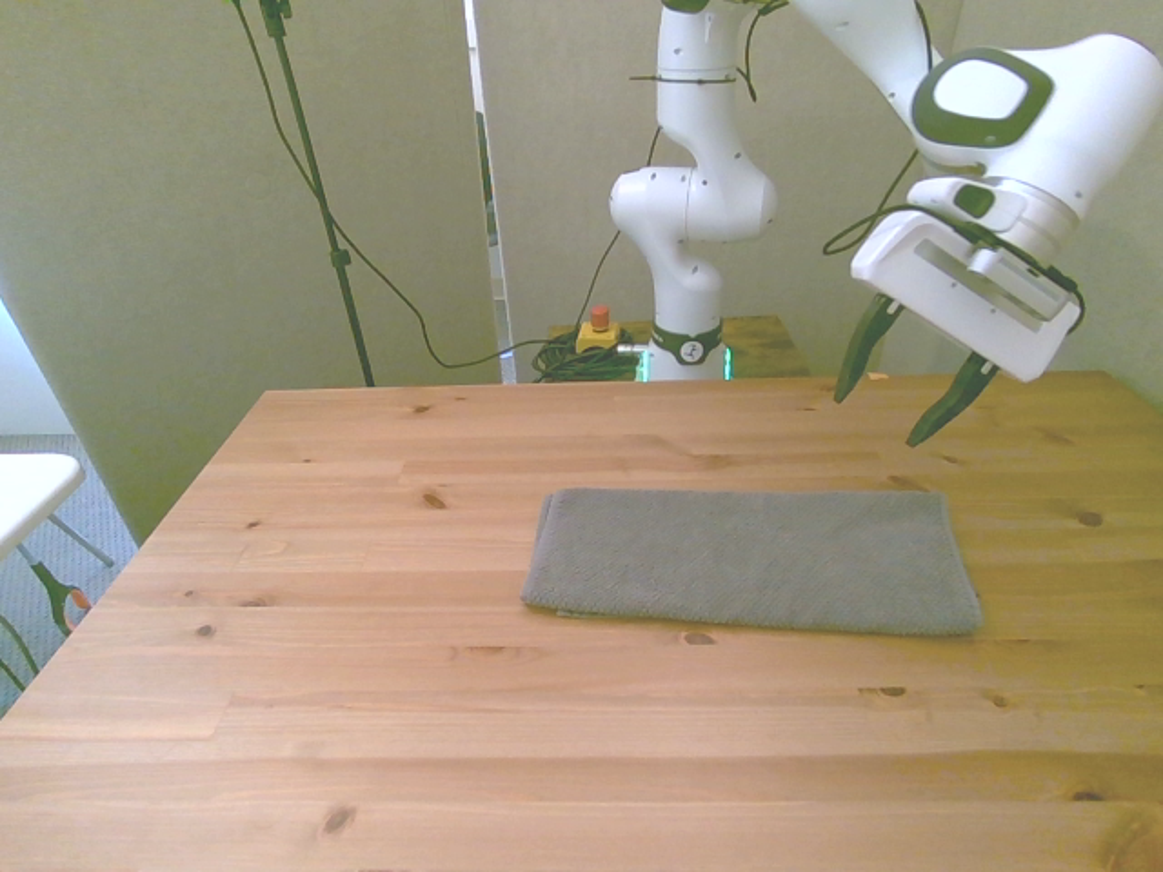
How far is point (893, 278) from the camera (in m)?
0.611
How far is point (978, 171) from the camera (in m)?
0.647
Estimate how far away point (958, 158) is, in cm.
63.4
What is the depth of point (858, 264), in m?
0.622
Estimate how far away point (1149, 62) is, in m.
0.554
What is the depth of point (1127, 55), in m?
0.555
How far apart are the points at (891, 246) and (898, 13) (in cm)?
30.2
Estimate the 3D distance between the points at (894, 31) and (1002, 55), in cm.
17.8
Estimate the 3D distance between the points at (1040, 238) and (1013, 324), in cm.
7.7
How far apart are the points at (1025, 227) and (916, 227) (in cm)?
8.2
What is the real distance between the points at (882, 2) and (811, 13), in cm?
6.7
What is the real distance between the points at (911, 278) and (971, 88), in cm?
16.3
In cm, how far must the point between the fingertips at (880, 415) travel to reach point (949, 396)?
6.1
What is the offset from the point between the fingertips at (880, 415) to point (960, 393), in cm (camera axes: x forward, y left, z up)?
-1.5, -6.6, 1.9
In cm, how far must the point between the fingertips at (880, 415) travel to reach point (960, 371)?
8.0
